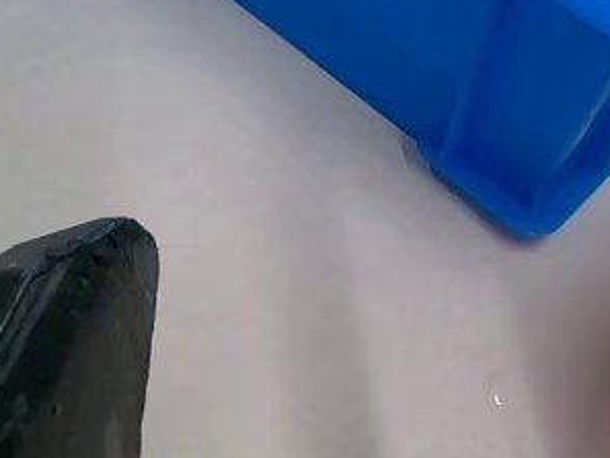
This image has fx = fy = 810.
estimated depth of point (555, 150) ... 7.6 inches
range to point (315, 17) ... 9.1 inches
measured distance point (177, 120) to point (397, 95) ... 2.6 inches
